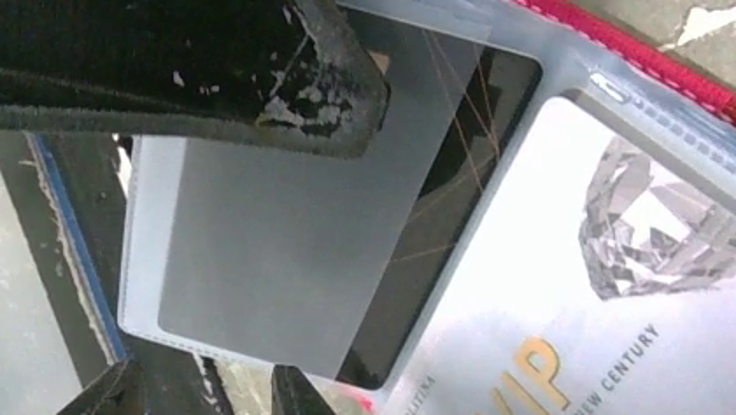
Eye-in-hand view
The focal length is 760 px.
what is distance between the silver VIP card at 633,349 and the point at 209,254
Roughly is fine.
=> 0.08 meters.
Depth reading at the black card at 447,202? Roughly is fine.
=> 0.14 meters.
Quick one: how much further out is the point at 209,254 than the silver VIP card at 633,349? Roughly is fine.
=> 0.03 meters.
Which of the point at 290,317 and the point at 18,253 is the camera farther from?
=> The point at 18,253.
